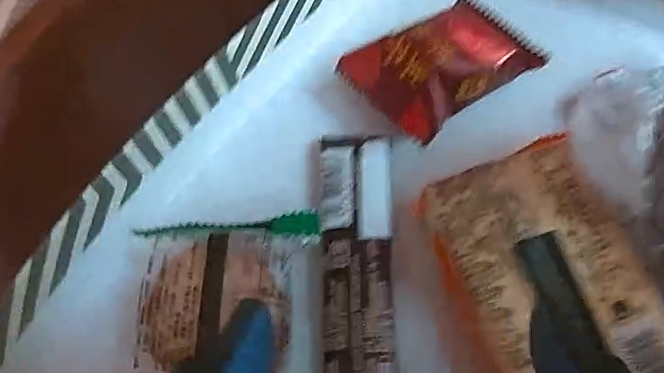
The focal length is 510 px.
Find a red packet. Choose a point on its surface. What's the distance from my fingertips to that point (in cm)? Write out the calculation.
Where the fingertips would meet: at (398, 307), depth ≈ 13.1 cm
Red packet: at (440, 69), depth ≈ 17.9 cm
Ahead = object depth - fingertip depth = 17.9 - 13.1 = 4.8 cm
Right of the fingertips ≈ 1.5 cm
Down from the fingertips ≈ -7.2 cm
Total distance = √(ahead² + right² + down²) = √(4.8² + 1.5² + (-7.2)²) = 8.8 cm
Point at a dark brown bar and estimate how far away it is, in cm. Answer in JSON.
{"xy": [361, 335], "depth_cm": 15.2}
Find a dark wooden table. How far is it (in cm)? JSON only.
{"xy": [75, 36], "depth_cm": 25.8}
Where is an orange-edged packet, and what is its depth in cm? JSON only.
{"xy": [497, 222], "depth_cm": 15.6}
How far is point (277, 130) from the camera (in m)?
0.20
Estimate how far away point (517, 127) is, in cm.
19.8
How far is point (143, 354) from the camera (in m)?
0.14
